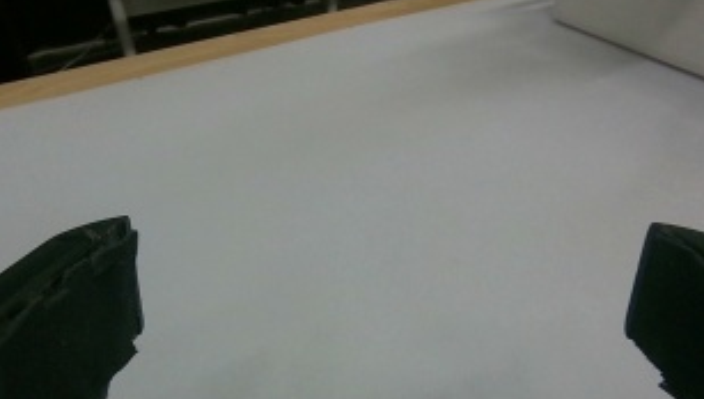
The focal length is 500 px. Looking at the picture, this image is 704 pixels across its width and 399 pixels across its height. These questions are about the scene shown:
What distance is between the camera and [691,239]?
8.0 cm

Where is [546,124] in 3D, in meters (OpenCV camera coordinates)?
(0.132, -0.050, 0.344)

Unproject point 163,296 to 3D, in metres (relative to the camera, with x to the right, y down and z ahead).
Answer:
(-0.085, 0.044, 0.219)

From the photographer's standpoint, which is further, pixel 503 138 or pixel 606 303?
pixel 503 138

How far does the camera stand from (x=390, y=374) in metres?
0.192

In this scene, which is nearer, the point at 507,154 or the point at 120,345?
the point at 120,345

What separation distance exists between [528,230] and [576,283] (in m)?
0.038

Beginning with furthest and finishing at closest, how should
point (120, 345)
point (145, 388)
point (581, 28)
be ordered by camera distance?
point (581, 28)
point (145, 388)
point (120, 345)

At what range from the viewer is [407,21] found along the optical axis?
49.7 centimetres

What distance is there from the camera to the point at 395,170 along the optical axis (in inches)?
11.75

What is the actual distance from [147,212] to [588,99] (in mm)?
313

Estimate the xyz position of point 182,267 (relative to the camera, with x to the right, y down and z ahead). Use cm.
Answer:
(-8.1, 3.2, 23.4)

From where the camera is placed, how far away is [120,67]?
17.78 inches

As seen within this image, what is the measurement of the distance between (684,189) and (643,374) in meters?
0.143

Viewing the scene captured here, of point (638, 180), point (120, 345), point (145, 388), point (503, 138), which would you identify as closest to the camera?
point (120, 345)

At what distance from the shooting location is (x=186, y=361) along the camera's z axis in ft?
0.636

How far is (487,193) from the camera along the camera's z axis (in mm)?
283

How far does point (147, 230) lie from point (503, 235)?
182 millimetres

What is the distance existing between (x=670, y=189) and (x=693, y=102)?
0.124 meters

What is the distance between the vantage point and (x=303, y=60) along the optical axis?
1.380ft

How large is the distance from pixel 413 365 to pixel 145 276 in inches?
5.09

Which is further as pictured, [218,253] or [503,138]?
[503,138]

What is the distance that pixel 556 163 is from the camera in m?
0.307
